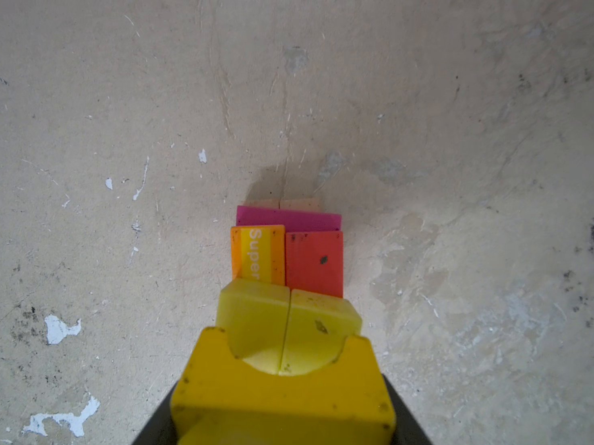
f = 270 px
Question: To touch the orange block at [255, 242], would the camera have to travel farther than the yellow block at [309, 426] is from it?
Answer: Yes.

Question: Someone ordered these by distance from the lens, farthest first: the magenta block at [250, 217], then the yellow block at [309, 426]. Is that correct or wrong?
Answer: Correct.

